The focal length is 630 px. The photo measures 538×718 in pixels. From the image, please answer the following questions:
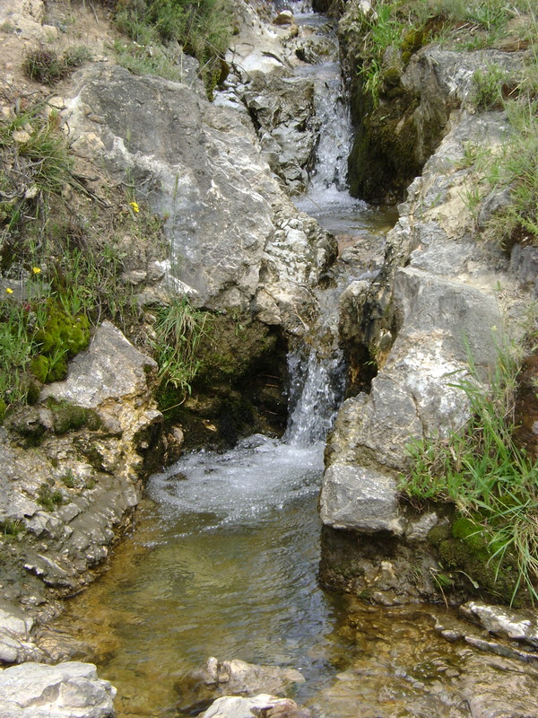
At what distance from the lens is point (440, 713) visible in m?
2.62

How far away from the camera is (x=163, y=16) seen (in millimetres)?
6898

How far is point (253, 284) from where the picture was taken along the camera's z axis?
17.9 ft

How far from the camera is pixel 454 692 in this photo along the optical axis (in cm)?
272

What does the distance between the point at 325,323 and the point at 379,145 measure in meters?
3.24

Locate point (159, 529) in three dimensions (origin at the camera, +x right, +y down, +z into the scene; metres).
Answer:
(-0.75, 1.16, 4.29)

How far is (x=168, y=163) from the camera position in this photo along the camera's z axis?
18.3 feet

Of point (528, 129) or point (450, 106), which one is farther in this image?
point (450, 106)

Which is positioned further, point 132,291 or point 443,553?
point 132,291

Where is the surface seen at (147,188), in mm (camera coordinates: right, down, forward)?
(-1054, -1482, 5457)

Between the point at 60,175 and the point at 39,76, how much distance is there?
4.30 ft

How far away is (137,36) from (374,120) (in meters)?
2.98

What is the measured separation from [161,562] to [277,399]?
2115mm

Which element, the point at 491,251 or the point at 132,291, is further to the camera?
the point at 132,291

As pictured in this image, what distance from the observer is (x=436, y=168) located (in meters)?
5.16

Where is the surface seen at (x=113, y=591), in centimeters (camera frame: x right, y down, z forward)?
(-91, 135, 367)

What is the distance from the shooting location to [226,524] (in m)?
4.35

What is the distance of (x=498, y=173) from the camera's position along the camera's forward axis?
4.31 metres

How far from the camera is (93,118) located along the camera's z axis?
218 inches

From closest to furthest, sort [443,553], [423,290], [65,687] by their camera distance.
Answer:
[65,687], [443,553], [423,290]

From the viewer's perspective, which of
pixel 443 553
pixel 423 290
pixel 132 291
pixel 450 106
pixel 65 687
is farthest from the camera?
pixel 450 106

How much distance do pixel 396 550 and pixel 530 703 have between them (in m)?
0.97

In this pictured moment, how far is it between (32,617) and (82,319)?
2.18 metres
